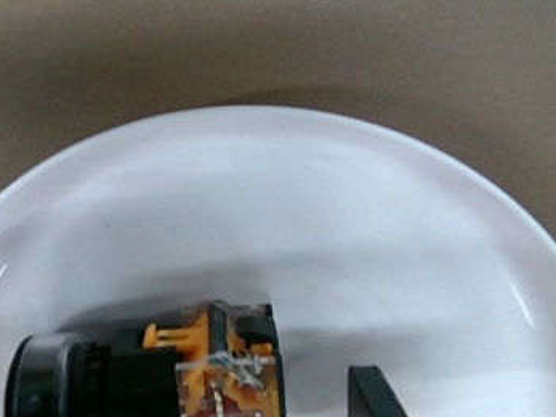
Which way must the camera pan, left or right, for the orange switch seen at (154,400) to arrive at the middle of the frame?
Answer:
Left
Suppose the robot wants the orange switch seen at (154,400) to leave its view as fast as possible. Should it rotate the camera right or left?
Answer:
Right
